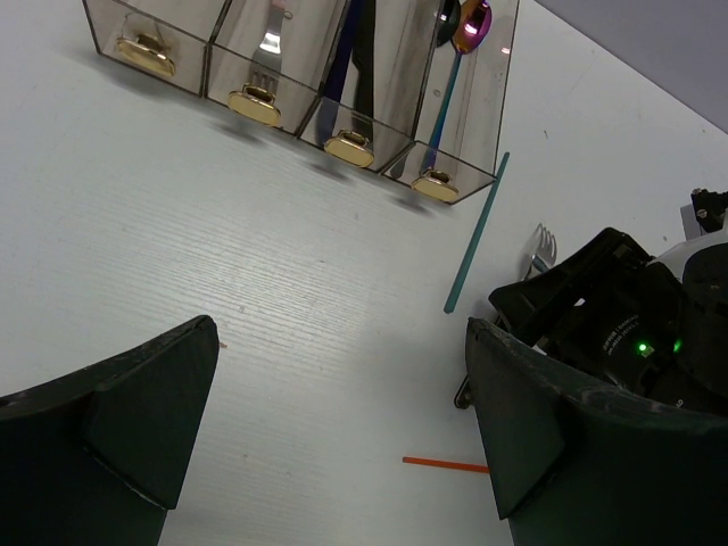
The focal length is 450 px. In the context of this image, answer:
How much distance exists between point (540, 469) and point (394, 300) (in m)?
0.295

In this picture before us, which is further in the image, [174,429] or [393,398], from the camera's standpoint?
[393,398]

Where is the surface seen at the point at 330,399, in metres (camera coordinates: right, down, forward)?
(-0.019, 0.095, 0.345)

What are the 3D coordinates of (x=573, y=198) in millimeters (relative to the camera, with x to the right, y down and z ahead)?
(242, -87, 491)

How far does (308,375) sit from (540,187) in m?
0.319

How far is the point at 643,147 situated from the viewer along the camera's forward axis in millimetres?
558

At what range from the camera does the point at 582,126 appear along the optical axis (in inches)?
20.46

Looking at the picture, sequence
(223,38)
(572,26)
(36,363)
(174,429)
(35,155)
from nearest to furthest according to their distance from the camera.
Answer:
1. (174,429)
2. (36,363)
3. (35,155)
4. (223,38)
5. (572,26)

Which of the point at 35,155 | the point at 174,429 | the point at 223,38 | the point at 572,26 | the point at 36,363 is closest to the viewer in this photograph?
the point at 174,429

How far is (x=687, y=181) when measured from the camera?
0.582 m

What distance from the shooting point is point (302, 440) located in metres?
0.331

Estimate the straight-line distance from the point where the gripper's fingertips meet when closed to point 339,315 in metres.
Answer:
0.212

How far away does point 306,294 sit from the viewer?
1.161 ft

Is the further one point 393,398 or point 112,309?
point 393,398

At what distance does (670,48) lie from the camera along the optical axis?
54.4cm

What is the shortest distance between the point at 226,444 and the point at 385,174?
252 millimetres

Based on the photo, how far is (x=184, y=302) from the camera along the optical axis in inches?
12.54

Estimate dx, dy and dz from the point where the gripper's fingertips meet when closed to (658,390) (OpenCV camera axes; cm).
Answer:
(17.3, 4.6, 9.5)

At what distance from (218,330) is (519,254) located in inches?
11.64

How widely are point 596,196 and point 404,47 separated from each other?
273 mm

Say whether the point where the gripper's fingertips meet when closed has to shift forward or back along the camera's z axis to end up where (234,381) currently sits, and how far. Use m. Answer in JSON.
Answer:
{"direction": "forward", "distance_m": 0.172}

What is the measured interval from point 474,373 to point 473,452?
0.281 metres

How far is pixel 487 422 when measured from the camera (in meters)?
0.124

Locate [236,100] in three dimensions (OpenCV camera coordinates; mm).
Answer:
(-86, -128, 322)

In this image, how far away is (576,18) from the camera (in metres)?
0.539

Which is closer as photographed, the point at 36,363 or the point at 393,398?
the point at 36,363

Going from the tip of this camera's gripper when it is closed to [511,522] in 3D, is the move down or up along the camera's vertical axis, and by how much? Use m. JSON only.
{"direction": "down", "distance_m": 0.042}
